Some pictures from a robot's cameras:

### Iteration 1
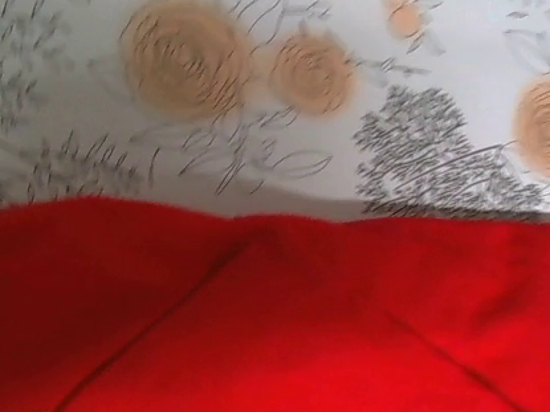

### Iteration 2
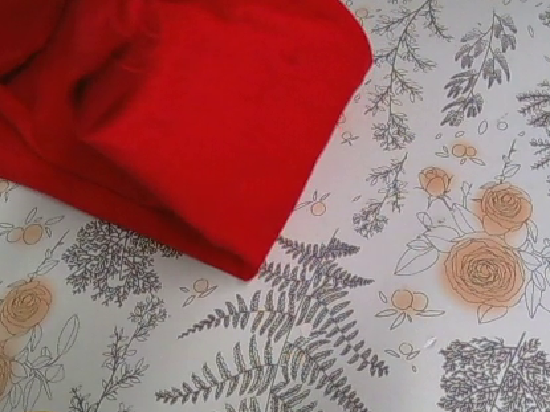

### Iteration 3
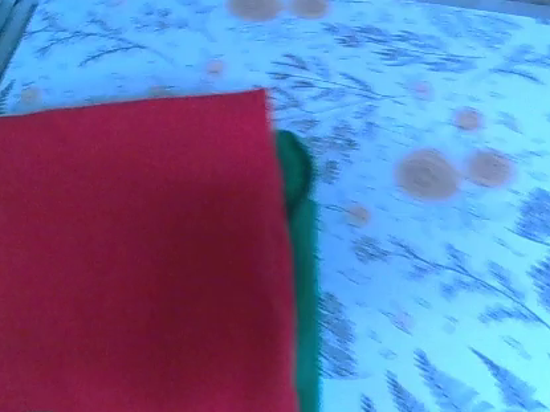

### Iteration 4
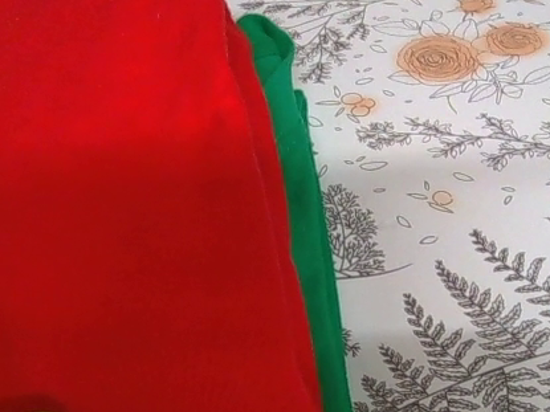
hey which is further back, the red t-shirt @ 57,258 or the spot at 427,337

The spot at 427,337

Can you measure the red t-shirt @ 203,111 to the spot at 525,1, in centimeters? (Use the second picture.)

24.8 cm

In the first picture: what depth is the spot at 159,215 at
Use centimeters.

14.1 cm

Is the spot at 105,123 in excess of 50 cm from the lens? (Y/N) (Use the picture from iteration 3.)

N

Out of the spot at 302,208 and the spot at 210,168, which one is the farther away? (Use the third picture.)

The spot at 302,208

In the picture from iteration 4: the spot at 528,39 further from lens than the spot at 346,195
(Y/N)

Y

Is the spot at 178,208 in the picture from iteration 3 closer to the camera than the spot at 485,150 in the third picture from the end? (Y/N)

Y

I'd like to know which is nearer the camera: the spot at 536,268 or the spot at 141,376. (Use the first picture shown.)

The spot at 141,376

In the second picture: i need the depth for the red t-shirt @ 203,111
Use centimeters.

24.1 cm

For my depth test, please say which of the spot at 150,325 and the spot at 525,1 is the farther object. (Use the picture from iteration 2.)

The spot at 525,1

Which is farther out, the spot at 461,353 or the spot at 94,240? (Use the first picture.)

The spot at 461,353

